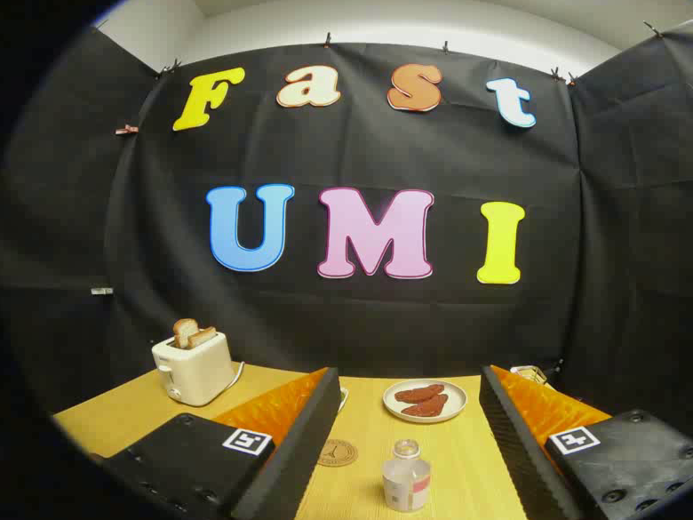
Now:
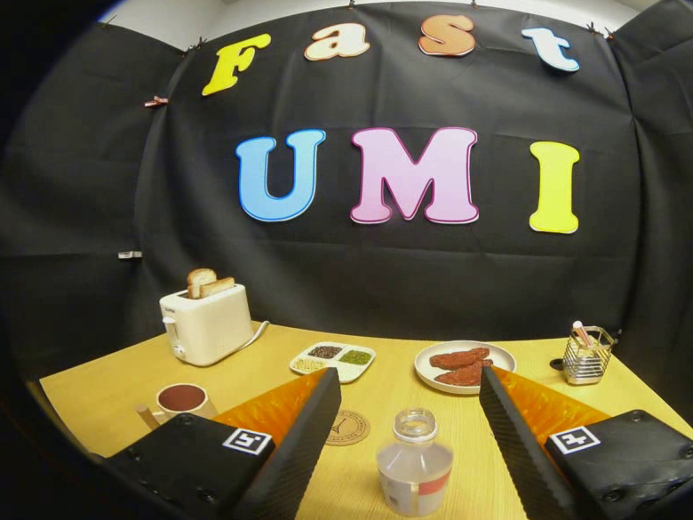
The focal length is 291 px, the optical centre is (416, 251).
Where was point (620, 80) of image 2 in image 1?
[573, 131]
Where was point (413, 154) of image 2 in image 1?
[375, 215]
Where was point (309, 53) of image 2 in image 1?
[281, 98]
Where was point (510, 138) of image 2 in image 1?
[463, 199]
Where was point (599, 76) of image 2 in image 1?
[553, 127]
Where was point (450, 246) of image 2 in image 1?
[407, 297]
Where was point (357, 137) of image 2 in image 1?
[324, 195]
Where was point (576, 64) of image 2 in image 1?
[533, 119]
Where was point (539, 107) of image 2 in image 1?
[493, 165]
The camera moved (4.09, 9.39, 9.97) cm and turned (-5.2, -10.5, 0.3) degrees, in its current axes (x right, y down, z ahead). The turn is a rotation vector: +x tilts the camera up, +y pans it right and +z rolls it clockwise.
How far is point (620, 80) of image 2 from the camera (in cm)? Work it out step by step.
In image 1: (573, 131)
Lens distortion: too large to triangulate
Depth ≈ 67.9 cm
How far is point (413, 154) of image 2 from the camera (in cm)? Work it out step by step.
In image 1: (375, 215)
Lens distortion: too large to triangulate
Depth ≈ 75.3 cm
